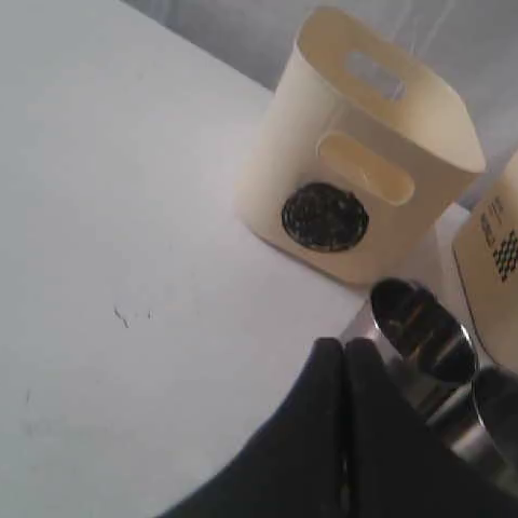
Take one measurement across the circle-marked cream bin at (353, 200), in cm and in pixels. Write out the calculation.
True size: about 15.7 cm
Opposite edges: (271, 105), (440, 213)
Size in the image = sqrt((440 - 271)^2 + (213 - 105)^2) = 201 px
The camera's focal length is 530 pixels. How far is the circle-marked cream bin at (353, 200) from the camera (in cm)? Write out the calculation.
Depth = focal length * true size / size in the image = 530 * 15.7 / 201 = 41.4 cm
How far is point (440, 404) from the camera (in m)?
0.33
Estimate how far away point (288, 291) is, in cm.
42.1
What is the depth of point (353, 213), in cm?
42.0
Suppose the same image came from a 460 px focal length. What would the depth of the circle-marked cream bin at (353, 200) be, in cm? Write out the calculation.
Depth = focal length * true size / size in the image = 460 * 15.7 / 201 = 35.9 cm
